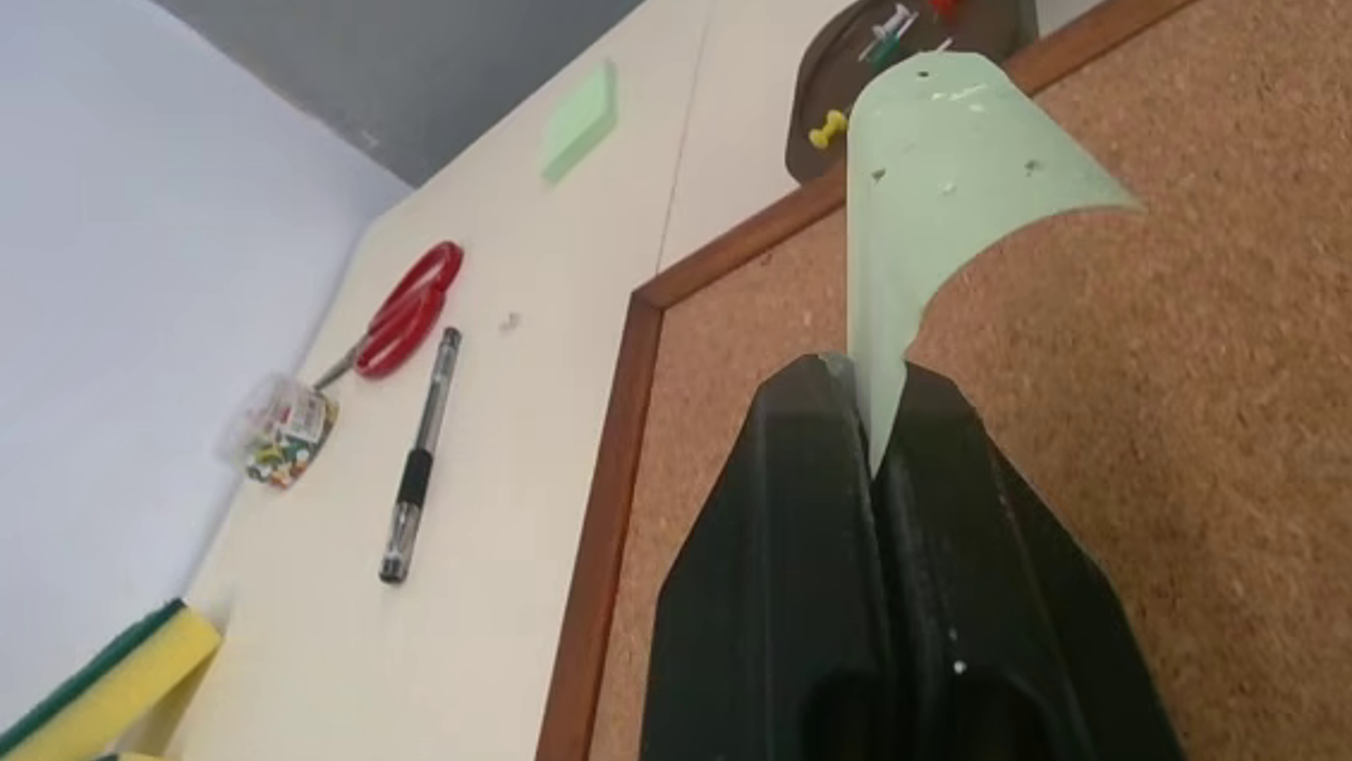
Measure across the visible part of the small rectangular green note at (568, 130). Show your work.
Real span ~ 5.6 cm
Endpoints: (541, 157), (614, 88)
Span in the image = sqrt((614 - 541)**2 + (157 - 88)**2) = 100 px
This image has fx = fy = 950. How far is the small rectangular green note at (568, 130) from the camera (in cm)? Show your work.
Depth = focal length * real span / span in the image = 950 * 5.6 / 100 = 53.2 cm
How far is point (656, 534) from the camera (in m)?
0.246
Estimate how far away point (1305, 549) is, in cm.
13.6
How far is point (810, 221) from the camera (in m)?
0.279
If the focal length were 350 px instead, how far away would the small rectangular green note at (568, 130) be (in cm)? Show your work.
Depth = focal length * real span / span in the image = 350 * 5.6 / 100 = 19.6 cm
